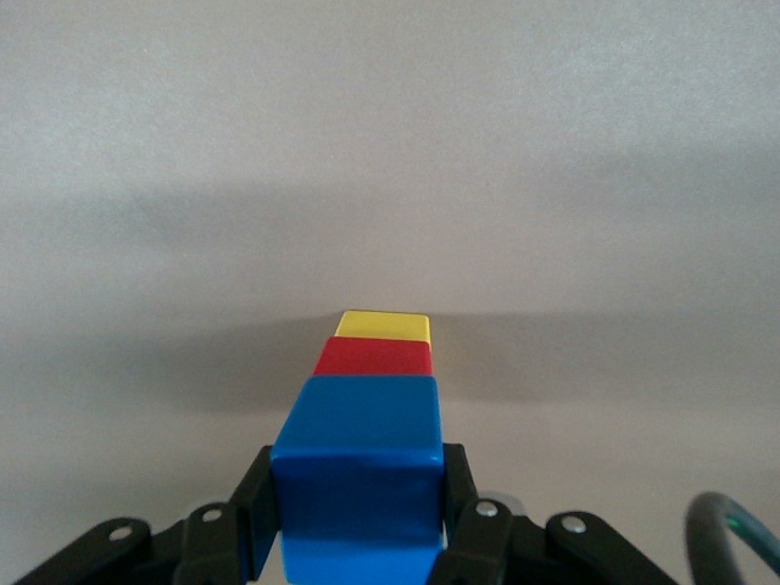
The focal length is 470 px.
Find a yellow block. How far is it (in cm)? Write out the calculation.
Location: (358, 323)
Opposite edges: (340, 321), (429, 329)
Apparent size = sqrt((429 - 340)^2 + (329 - 321)^2) = 89 px
Actual size ≈ 4.8 cm
Depth = focal length * actual size / apparent size = 470 * 4.8 / 89 = 25.3 cm
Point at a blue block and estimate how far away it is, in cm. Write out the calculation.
Location: (358, 450)
Opposite edges: (274, 480), (441, 480)
Apparent size = 441 - 274 = 167 px
Actual size ≈ 4.7 cm
Depth = focal length * actual size / apparent size = 470 * 4.7 / 167 = 13.2 cm
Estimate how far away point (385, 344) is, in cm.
21.5
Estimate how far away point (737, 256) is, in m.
0.255
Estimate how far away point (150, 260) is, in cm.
27.0
